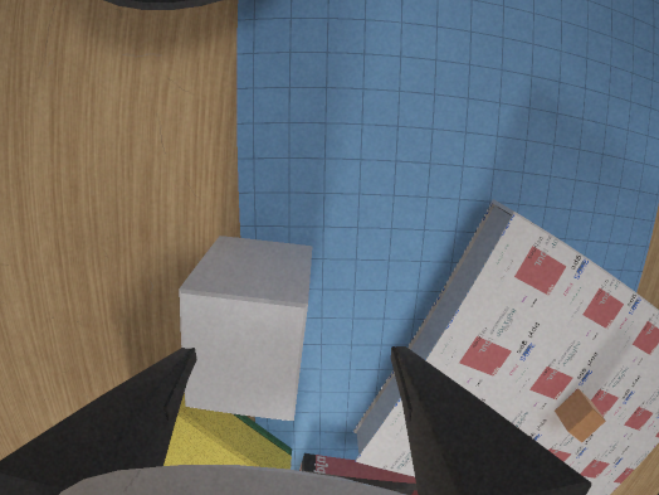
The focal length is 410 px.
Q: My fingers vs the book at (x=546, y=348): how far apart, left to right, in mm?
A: right by 128 mm
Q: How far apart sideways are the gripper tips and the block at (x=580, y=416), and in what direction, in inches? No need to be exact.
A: right by 6 in
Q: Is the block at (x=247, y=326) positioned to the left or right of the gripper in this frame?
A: left
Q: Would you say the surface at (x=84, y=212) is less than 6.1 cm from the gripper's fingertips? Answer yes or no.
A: no
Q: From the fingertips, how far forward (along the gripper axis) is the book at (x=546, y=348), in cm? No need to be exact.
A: 6 cm
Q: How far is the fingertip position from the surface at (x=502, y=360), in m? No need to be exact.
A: 0.13 m
